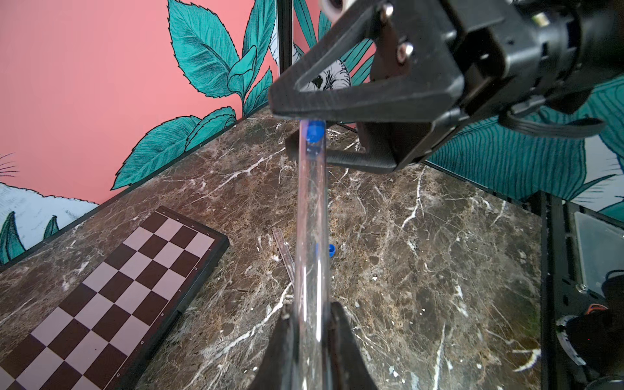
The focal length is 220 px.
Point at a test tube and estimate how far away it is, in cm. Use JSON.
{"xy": [310, 310], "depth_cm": 7.3}
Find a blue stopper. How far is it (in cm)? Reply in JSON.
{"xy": [319, 127], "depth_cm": 11.1}
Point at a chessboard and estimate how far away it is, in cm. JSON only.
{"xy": [89, 348], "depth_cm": 26.2}
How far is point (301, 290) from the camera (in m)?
0.07
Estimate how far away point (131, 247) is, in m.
0.34
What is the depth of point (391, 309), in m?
0.33
